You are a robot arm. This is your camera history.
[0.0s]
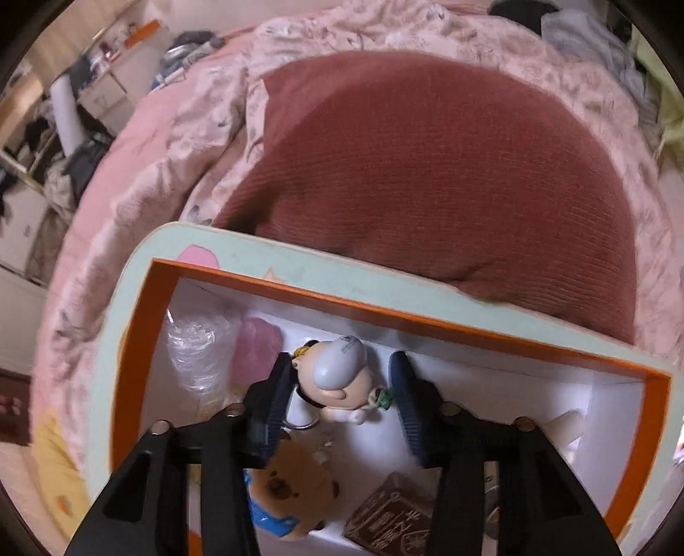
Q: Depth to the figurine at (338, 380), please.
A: roughly 3.8 inches
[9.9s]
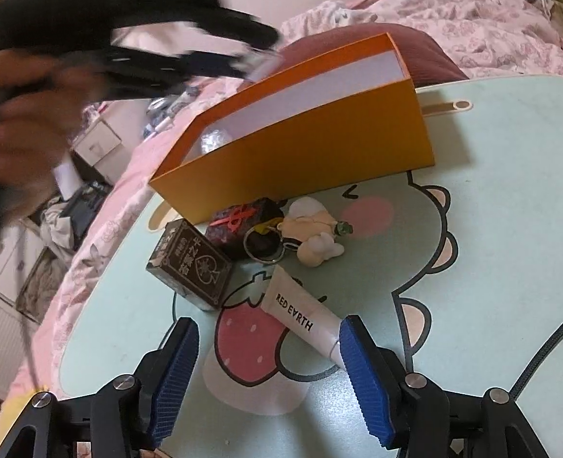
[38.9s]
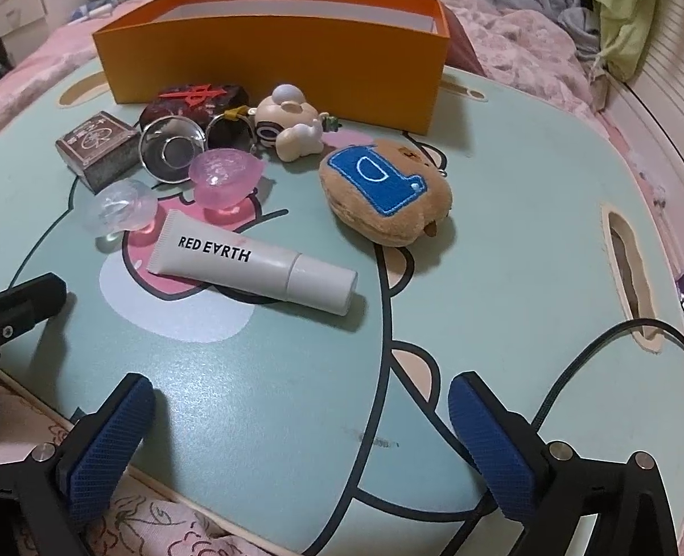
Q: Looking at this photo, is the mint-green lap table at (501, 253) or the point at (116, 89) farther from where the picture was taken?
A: the point at (116, 89)
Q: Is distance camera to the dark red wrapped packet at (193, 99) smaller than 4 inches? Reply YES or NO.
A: NO
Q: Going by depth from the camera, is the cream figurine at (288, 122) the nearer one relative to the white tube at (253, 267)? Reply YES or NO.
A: NO
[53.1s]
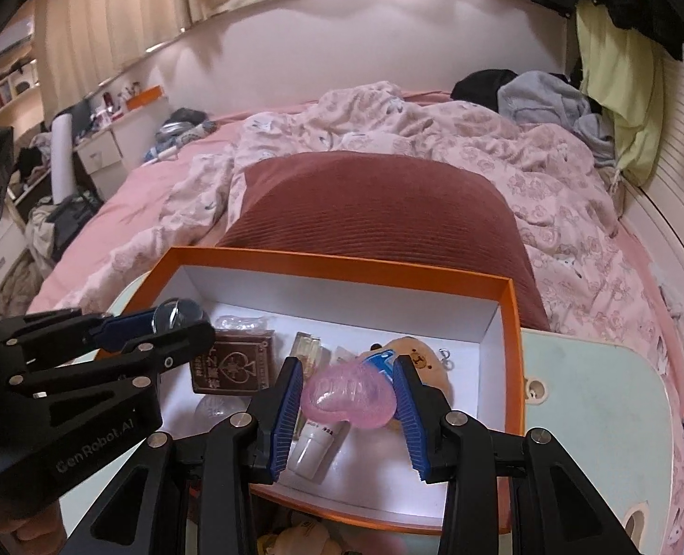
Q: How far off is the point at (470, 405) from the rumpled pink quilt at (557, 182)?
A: roughly 21.9 inches
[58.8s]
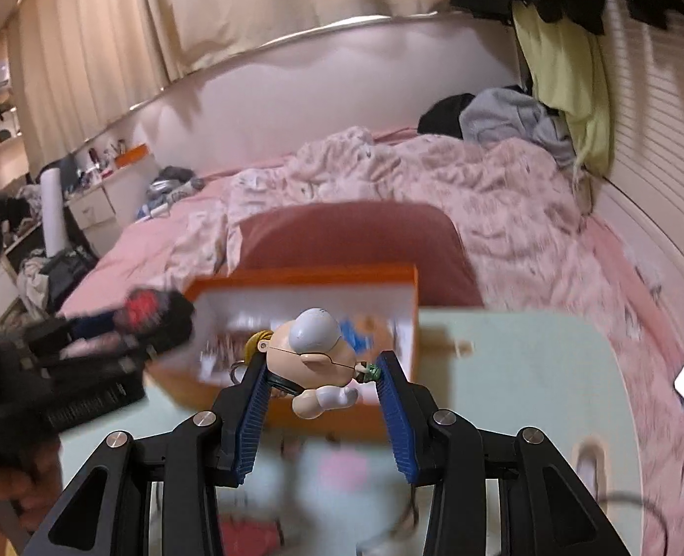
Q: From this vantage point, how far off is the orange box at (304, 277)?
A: roughly 11.0 inches
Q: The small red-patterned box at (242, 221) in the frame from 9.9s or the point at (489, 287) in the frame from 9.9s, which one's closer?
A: the point at (489, 287) in the frame from 9.9s
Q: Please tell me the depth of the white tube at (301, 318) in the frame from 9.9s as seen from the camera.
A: roughly 5.9 inches
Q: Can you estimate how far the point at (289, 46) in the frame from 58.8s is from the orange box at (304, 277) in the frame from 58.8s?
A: roughly 47.1 inches
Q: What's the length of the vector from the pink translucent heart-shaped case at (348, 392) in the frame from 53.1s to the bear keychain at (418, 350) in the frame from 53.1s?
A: roughly 2.6 inches
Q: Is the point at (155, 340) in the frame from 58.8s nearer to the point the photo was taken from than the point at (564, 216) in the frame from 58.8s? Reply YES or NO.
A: YES
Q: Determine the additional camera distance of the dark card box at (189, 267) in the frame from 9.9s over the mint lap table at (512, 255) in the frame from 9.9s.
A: roughly 2.8 inches
